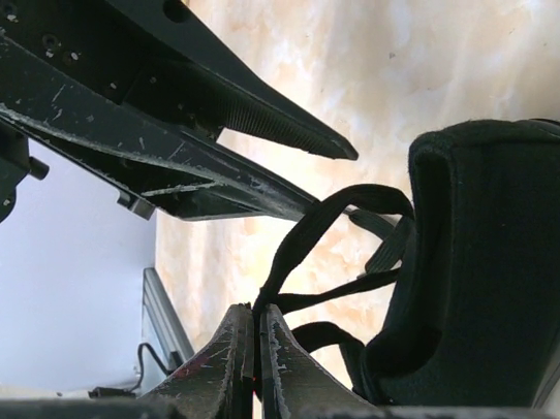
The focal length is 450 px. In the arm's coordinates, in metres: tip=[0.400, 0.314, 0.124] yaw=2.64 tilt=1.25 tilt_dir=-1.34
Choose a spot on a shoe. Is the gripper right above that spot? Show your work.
Shoe: at (531, 219)
Going straight down, the gripper lands at: (472, 289)
Offset right in the picture ≈ 0.057 m
Offset up in the picture ≈ 0.032 m
Picture right, in the arm's axes = (cos(yaw), sin(yaw)) = (cos(2.64), sin(2.64)) = (-0.877, 0.481)
Picture up, in the arm's axes = (-sin(yaw), cos(yaw)) = (-0.481, -0.877)
Move = offset right × picture right + offset up × picture up = 0.057 × (-0.877, 0.481) + 0.032 × (-0.481, -0.877) = (-0.065, -0.001) m
Target = tip + move = (0.400, 0.314) + (-0.065, -0.001) = (0.335, 0.313) m
Length of the move = √((-0.065)² + (-0.001)²) = 0.065 m
Lined up (within 0.02 m)? 0.065 ≥ 0.02, so no
